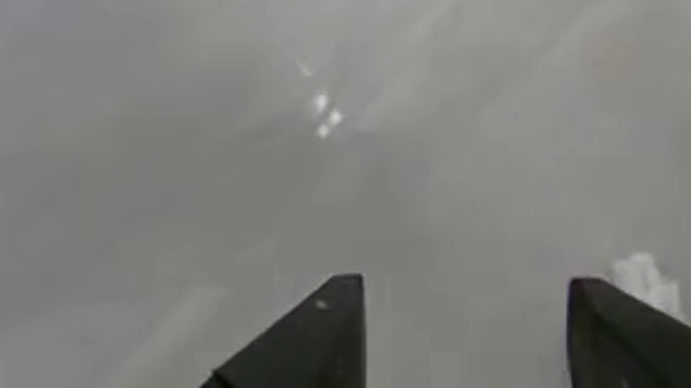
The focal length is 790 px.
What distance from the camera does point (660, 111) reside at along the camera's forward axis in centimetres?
22.2

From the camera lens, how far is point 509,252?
218mm

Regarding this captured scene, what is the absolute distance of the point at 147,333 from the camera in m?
0.201

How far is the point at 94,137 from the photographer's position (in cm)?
19.3

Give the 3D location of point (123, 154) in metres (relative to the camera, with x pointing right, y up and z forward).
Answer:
(-0.053, 0.010, 0.195)

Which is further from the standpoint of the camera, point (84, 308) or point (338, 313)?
point (84, 308)

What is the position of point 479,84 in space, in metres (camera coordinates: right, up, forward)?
(0.036, 0.030, 0.210)

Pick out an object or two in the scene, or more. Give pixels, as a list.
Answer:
- white trinket (645, 281)

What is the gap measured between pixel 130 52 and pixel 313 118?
0.154ft

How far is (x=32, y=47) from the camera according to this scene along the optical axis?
188 mm

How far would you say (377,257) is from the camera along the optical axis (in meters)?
0.211

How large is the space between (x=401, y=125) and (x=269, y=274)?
52mm

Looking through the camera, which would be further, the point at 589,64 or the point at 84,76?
the point at 589,64

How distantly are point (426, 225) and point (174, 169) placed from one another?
0.067 m

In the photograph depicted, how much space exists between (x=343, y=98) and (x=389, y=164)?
21 millimetres

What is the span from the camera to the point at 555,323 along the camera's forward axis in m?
0.223

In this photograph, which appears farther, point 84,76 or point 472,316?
point 472,316

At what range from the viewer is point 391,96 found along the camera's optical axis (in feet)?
0.676
